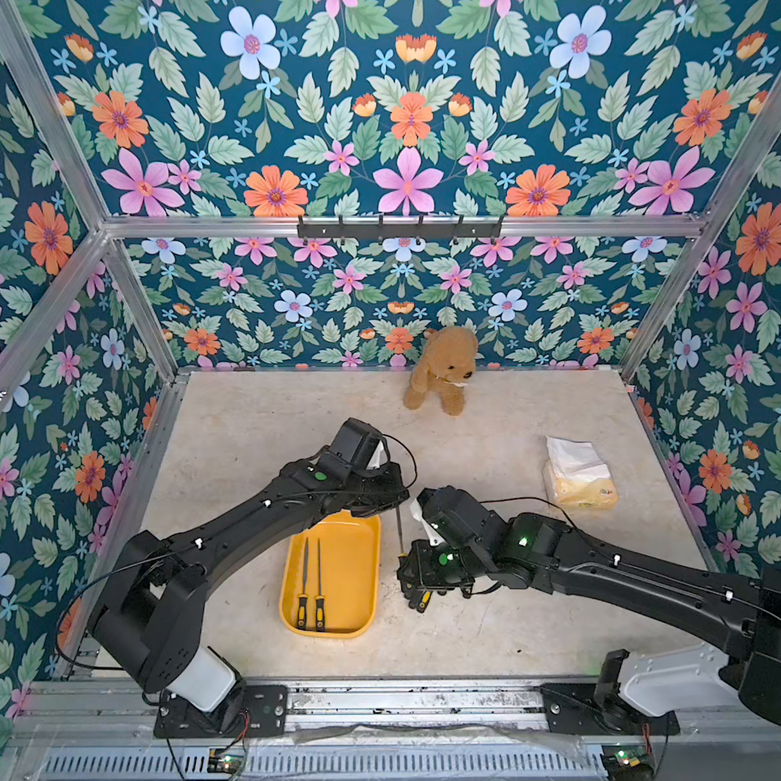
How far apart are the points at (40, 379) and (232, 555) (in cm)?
56.6
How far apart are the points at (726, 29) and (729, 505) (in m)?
0.801
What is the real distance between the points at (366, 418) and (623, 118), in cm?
75.5
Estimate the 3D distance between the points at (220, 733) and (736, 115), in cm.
127.6
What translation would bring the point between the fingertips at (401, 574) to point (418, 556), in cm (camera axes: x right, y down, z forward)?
1.9, -5.7, -9.0
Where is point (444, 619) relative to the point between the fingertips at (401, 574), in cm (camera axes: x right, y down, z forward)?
8.0, 10.8, 8.8
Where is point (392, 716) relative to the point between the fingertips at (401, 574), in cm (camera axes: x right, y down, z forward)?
-1.6, 22.3, -0.3
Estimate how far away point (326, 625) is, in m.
0.831
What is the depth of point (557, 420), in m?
1.135
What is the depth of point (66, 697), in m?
0.781
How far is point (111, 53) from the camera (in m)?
0.743
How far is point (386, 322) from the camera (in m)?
1.165
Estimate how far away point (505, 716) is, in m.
0.757
